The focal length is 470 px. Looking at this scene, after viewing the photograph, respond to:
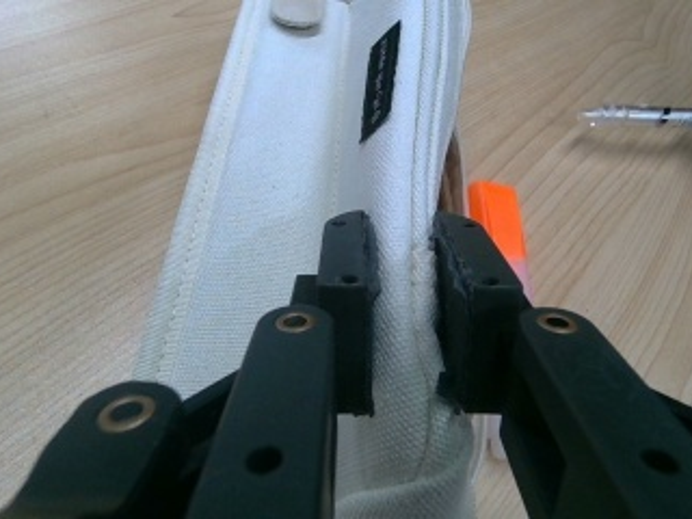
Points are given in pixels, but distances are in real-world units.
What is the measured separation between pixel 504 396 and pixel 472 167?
0.174 meters

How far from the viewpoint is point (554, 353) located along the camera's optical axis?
0.218 feet

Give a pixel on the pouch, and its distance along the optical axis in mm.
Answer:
(280, 184), 194 mm

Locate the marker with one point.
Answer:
[496, 221]

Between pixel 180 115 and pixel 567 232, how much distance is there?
19.2cm

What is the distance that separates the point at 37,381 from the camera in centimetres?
14.9

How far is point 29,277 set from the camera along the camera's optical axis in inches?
6.43

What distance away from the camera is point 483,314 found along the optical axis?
0.265ft

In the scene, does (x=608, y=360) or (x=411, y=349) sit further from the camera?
(x=411, y=349)

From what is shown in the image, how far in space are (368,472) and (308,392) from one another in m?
0.043

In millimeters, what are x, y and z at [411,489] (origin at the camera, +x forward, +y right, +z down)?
(90, 13, 44)

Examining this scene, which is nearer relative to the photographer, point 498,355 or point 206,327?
point 498,355

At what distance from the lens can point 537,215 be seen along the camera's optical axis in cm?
23.2

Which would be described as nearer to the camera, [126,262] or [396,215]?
[396,215]

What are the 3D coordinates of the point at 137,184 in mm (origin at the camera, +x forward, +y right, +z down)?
(188, -82, -29)

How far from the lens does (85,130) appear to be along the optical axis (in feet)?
0.639

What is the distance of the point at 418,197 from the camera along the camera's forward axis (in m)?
0.113

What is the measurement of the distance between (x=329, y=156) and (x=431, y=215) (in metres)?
0.097

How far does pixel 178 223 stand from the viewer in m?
0.180
